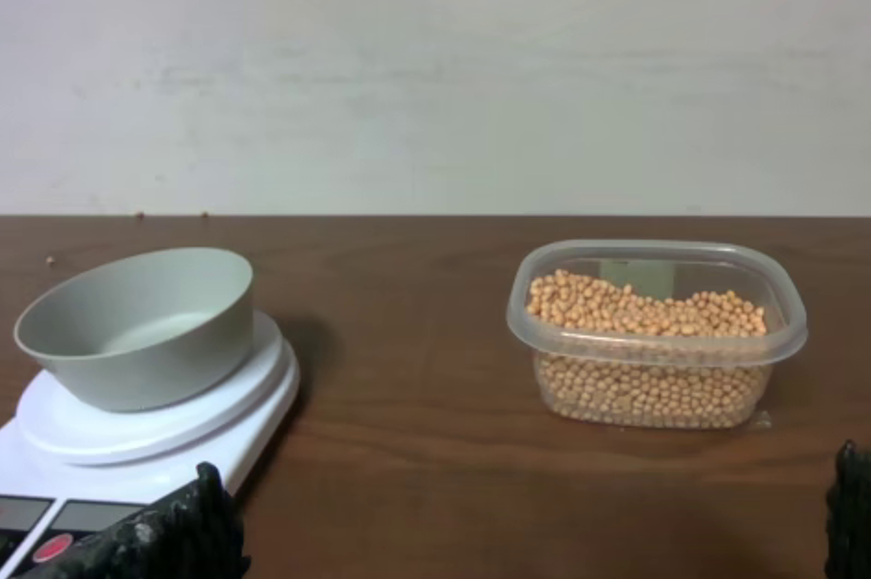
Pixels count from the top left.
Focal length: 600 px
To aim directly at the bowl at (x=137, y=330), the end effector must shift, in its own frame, down.
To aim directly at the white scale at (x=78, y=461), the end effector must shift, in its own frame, down.
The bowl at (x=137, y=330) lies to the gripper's left.
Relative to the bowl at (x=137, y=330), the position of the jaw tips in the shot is lower.
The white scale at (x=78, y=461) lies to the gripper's left.
